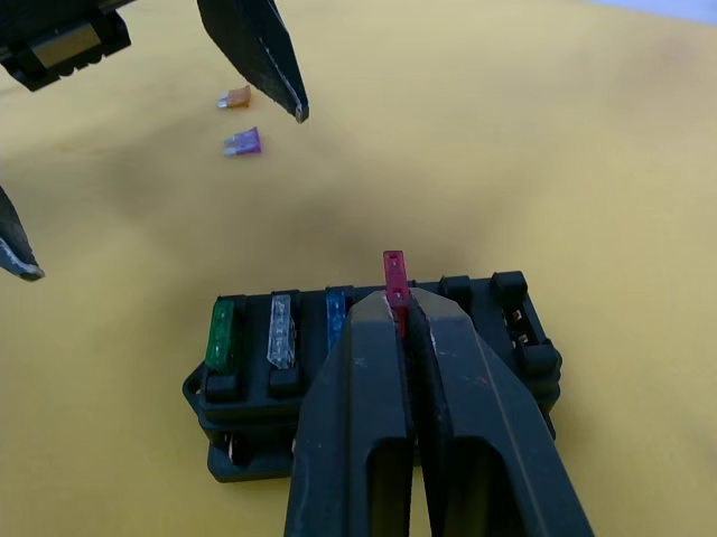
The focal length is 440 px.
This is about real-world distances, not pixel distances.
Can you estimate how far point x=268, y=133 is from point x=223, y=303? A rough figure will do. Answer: 0.14 m
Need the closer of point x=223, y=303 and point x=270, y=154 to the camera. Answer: point x=223, y=303
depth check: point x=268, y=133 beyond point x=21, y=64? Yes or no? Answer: yes
